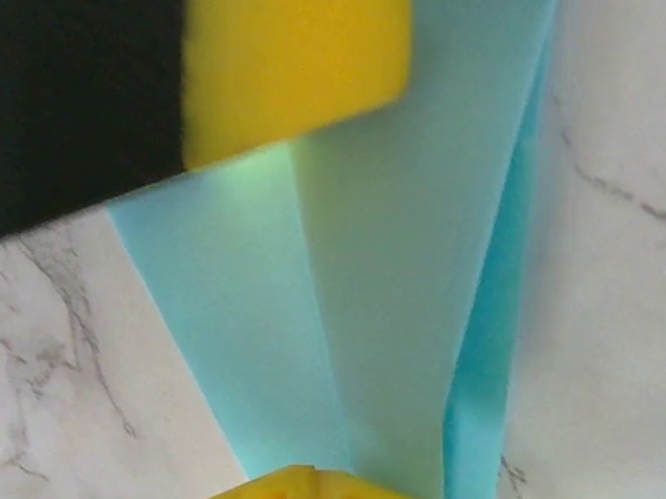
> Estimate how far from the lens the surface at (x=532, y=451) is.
about 8.4 centimeters
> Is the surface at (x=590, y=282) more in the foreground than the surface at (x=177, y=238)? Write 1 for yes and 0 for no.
1
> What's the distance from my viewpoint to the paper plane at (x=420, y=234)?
about 8.8 centimeters
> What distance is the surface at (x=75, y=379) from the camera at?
about 13.9 centimeters
